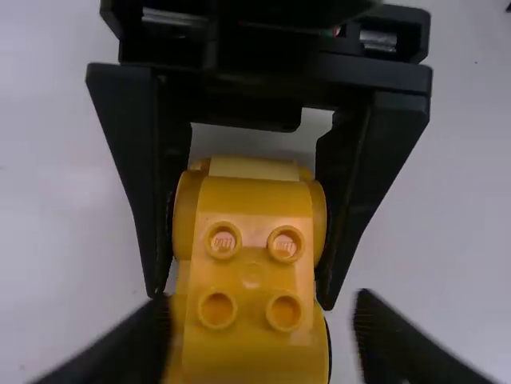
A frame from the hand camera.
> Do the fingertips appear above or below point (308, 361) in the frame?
above
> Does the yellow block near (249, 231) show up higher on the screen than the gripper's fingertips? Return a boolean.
true
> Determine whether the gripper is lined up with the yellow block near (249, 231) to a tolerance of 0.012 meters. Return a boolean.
false
